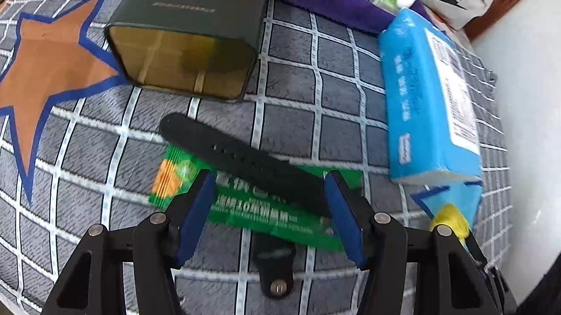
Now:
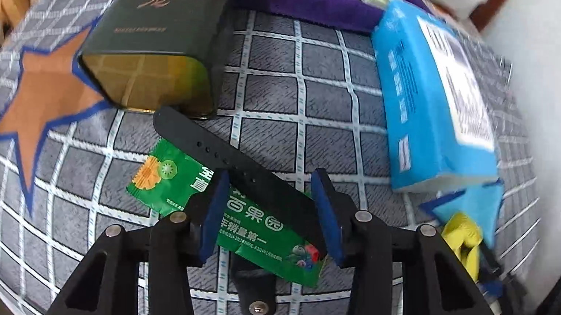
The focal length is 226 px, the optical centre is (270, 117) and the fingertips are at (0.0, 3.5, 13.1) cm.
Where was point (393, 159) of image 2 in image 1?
[392, 153]
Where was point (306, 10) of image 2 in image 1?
[323, 6]
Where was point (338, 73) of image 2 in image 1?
[348, 69]
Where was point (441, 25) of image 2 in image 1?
[443, 37]
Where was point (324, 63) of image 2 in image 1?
[336, 58]
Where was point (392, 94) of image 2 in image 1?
[395, 94]
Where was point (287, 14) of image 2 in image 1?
[305, 7]
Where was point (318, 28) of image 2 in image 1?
[331, 24]
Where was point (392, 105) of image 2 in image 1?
[394, 104]
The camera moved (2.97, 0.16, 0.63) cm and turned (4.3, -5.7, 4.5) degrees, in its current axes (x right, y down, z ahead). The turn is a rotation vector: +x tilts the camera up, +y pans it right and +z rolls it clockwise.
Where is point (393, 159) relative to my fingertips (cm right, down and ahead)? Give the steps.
In image 1: (392, 153)
Lens distortion: too large to triangulate
Estimated depth ≈ 14.4 cm
Right of the camera ≈ 8.9 cm
Down from the camera ≈ 3.1 cm
From the fingertips = (right, down, depth) - fingertips = (8.9, 3.1, 14.4) - (0.0, 3.5, 13.1) = (8.9, -0.4, 1.3) cm
Between the fingers? no
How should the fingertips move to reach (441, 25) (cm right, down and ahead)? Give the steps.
In image 1: (443, 37)
Lens distortion: too large to triangulate
Estimated depth ≈ 15.5 cm
Right of the camera ≈ 16.3 cm
Down from the camera ≈ -8.7 cm
From the fingertips = (right, down, depth) - fingertips = (16.3, -8.7, 15.5) - (0.0, 3.5, 13.1) = (16.3, -12.2, 2.4) cm
Between the fingers? no
